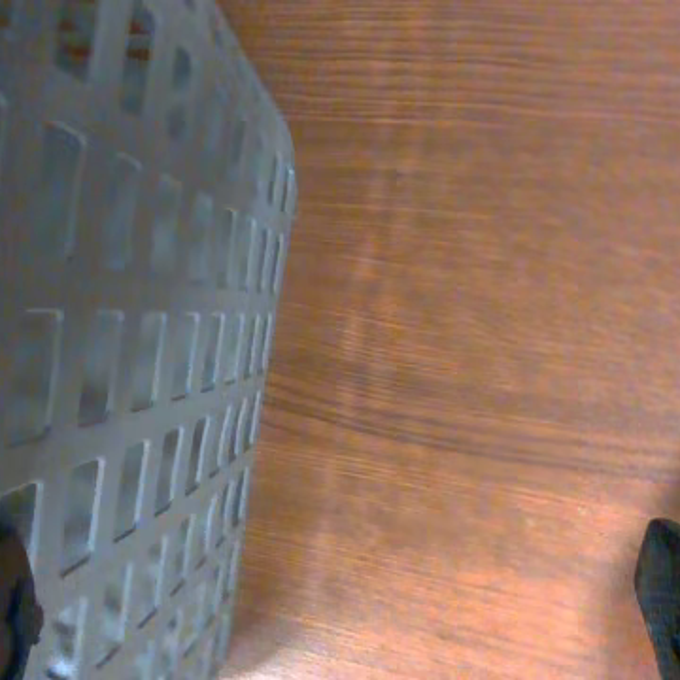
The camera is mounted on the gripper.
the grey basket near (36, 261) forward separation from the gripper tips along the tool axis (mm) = 48
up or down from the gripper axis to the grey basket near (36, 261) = up
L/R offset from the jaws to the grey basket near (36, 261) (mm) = 61 to the left
